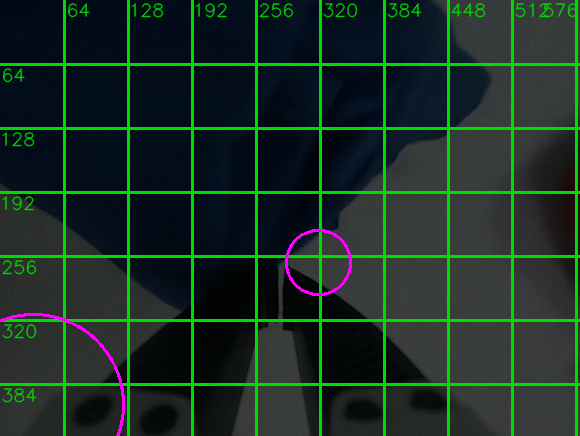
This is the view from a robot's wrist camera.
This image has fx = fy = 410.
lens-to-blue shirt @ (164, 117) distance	12.7cm
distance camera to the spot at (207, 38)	12.3cm
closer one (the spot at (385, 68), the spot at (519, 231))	The spot at (385, 68)
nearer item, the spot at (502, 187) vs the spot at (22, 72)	The spot at (22, 72)
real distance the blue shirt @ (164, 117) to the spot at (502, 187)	11.8cm
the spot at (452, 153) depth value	14.3cm
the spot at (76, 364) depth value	14.8cm
